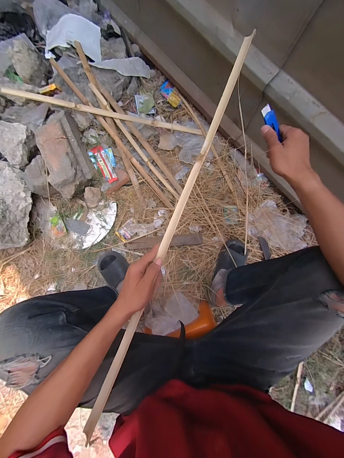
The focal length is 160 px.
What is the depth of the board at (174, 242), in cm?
78.3
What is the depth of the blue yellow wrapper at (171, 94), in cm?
88.2
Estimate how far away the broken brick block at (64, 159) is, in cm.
71.6
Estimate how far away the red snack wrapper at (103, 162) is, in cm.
79.2
